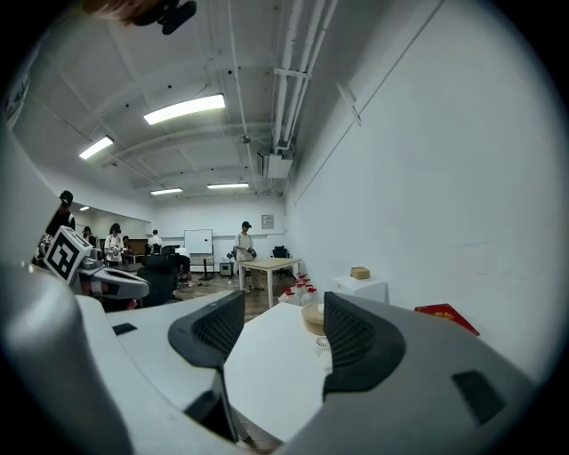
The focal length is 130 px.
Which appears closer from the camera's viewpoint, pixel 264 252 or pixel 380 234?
pixel 380 234

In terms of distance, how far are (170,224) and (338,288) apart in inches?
258.47

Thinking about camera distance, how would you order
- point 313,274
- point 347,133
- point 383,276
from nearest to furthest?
point 383,276 → point 347,133 → point 313,274

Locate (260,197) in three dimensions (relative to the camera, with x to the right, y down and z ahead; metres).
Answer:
(-0.918, -1.165, 5.553)

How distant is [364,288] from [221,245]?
5263mm

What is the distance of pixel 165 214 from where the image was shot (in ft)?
15.77

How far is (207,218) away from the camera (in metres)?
5.10

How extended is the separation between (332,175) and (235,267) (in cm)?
459.8

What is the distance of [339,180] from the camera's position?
137.8 cm

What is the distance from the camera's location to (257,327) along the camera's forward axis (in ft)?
1.79

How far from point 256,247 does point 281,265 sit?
305.4 cm

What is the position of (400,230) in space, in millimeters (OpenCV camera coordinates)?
(725, 32, 672)

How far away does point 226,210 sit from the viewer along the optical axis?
5.26 meters

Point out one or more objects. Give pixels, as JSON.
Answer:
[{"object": "fan", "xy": [321, 344]}]

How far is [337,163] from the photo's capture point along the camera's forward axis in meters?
1.38

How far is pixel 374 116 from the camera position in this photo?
72.6 centimetres

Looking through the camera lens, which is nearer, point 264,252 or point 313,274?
point 313,274

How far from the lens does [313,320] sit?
479 millimetres
